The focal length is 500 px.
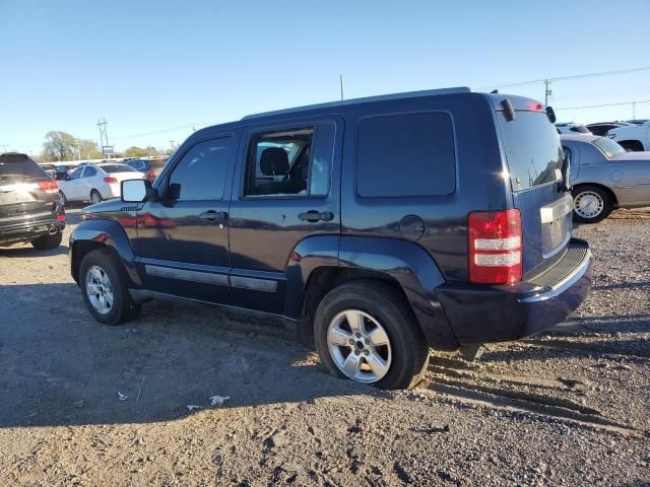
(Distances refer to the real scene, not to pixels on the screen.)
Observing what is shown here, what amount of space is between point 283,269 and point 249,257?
371 mm

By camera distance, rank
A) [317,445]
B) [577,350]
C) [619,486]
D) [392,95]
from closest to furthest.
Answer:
[619,486] → [317,445] → [392,95] → [577,350]

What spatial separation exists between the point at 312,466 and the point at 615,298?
383 centimetres

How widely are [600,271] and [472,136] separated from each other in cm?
399

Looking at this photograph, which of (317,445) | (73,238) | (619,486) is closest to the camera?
(619,486)

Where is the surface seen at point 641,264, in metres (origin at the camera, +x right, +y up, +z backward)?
(3.90, -0.26, -6.14)

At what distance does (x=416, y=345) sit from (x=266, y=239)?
139 centimetres

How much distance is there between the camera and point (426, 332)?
10.3 feet

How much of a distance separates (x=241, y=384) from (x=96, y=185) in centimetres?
1612

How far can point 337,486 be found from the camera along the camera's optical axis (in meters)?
2.48

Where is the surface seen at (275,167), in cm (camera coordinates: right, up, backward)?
(-40, 62, -407)

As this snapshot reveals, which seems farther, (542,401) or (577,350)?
(577,350)

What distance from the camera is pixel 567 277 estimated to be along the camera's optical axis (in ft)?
10.9

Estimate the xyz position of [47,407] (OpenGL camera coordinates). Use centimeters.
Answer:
(-199, -117, -357)

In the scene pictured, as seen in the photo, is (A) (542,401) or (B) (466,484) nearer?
(B) (466,484)

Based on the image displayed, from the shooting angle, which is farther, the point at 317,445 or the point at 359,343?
the point at 359,343

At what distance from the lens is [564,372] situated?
3598mm

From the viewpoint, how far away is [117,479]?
268 cm

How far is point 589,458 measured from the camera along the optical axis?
8.28 feet

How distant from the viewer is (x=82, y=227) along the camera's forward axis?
5.35 meters

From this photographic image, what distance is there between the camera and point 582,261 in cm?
370

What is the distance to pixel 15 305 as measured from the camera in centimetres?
610

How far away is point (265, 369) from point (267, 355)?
0.28 metres
